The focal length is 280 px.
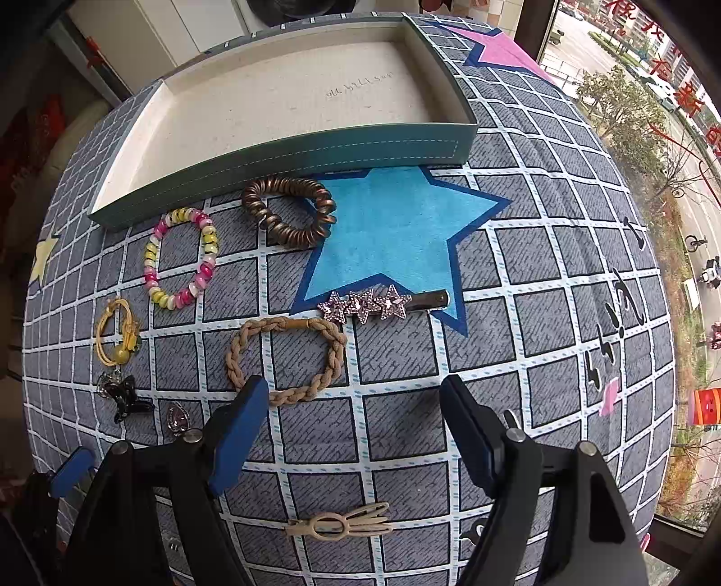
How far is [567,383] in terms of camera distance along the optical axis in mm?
116

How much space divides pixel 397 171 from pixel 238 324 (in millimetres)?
128

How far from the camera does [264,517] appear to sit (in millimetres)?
117

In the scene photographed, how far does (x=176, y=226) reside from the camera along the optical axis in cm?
16.1

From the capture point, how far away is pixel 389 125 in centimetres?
11.8

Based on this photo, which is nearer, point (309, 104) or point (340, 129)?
point (340, 129)

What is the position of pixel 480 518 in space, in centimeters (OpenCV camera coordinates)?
(6.9, 11.4, 10.6)

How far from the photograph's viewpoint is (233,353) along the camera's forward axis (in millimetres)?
133

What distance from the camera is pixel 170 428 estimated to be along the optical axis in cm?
12.9

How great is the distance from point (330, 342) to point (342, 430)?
43 millimetres

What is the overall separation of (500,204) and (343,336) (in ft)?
0.394

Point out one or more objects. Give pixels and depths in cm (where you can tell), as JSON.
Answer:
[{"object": "beige hair clip", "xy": [338, 525], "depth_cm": 11.1}, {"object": "window", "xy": [653, 135]}, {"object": "empty teal box", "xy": [288, 149], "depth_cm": 13.0}, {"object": "braided tan tie", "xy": [286, 361]}, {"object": "star hair clip", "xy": [374, 304], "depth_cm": 12.9}, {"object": "pink-yellow bead bracelet", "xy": [180, 257]}]

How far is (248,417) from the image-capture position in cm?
9.0

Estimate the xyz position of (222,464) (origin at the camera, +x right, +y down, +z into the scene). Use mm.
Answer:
(-38, 46, 66)

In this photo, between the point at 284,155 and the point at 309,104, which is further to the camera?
the point at 309,104

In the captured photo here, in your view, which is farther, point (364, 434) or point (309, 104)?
point (309, 104)

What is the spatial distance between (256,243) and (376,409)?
11.1cm

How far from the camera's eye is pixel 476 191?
0.473ft
